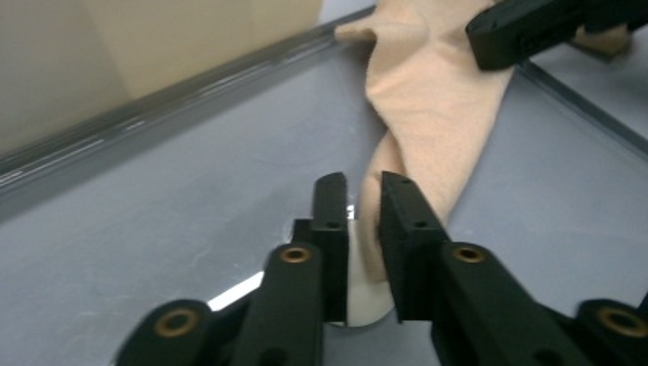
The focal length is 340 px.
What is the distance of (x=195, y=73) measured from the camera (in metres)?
0.147

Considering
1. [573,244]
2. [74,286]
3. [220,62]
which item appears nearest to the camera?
[74,286]

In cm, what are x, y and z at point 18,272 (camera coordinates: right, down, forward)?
(-9.2, 2.7, 10.4)

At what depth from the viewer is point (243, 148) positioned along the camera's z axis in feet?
0.444

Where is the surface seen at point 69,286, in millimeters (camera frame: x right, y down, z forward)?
(-77, 31, 103)

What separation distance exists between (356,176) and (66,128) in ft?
0.355

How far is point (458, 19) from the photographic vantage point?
0.565 ft

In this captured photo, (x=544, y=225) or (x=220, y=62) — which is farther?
(x=220, y=62)

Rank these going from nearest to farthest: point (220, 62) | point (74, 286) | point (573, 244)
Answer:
1. point (74, 286)
2. point (573, 244)
3. point (220, 62)

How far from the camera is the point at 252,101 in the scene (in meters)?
0.148

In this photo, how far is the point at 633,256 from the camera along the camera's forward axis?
0.419 feet

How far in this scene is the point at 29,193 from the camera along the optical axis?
117 mm

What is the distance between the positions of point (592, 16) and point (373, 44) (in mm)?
92

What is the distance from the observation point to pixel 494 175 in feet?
0.463

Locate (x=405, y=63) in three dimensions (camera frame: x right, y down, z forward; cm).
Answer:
(3.7, -5.5, 15.6)

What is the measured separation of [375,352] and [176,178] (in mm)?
90

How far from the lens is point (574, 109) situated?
16.6cm

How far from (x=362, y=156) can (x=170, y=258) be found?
79mm

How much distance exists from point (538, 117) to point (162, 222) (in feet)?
0.558

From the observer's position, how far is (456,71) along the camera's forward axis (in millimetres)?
157

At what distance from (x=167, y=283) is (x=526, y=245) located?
12.6 centimetres

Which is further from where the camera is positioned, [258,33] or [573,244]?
[258,33]
